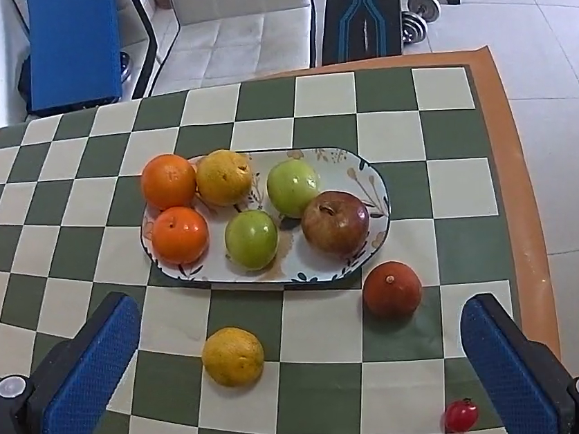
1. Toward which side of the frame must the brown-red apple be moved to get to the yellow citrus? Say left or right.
Left
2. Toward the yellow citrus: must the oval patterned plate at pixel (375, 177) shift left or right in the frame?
Left
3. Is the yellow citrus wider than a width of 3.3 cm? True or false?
True
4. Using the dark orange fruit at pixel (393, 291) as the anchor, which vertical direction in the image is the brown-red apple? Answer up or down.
Up
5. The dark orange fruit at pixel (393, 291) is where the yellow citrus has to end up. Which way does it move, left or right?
Right
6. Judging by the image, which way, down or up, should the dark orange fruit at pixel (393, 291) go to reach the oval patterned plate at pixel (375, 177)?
Up
